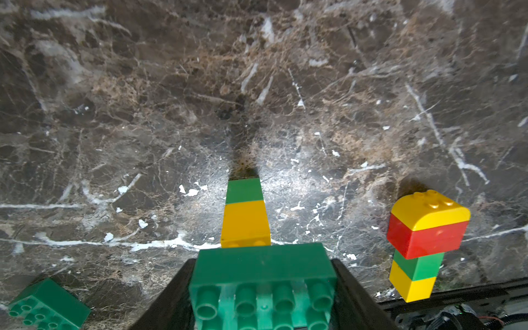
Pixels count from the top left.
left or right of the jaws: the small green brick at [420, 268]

right

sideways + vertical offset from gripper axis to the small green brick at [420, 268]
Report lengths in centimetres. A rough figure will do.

right: 19 centimetres and down: 11 centimetres

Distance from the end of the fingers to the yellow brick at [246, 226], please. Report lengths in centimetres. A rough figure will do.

3 centimetres

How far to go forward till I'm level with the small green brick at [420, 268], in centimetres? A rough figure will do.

8 centimetres

